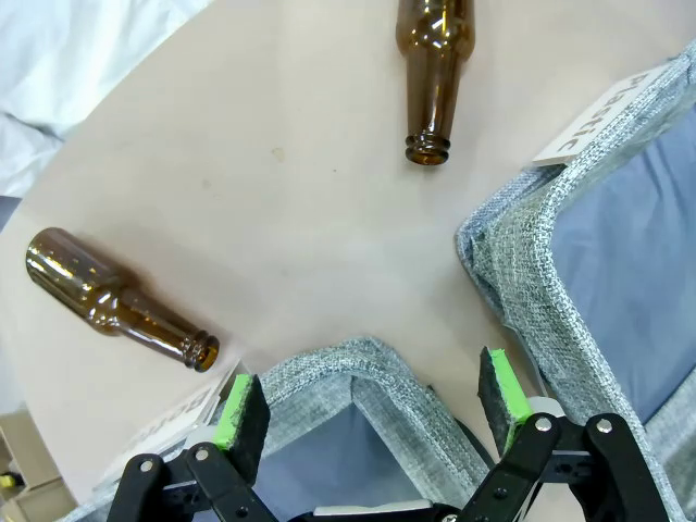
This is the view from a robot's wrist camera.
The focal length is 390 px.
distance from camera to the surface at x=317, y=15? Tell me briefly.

Approximately 28.0cm.

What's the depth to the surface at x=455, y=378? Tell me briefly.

Maybe 24.0cm.

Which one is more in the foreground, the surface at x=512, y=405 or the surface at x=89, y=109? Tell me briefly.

The surface at x=512, y=405 is closest.

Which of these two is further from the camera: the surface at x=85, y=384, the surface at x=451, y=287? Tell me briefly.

That would be the surface at x=85, y=384.

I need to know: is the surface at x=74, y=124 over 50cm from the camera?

no

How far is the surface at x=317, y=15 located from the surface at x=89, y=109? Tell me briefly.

roughly 24.6cm

